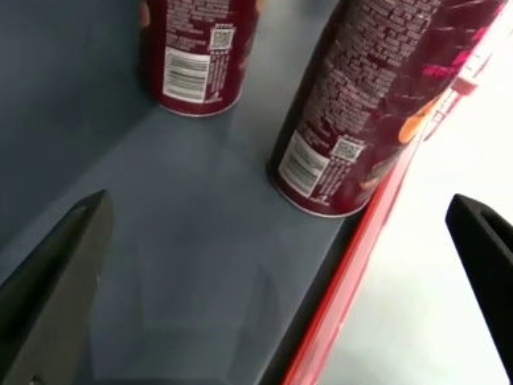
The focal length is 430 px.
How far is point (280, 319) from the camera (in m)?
0.213
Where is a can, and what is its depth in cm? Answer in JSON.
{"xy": [407, 27], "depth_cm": 15.2}
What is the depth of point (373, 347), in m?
1.221
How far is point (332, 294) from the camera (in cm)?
22.7
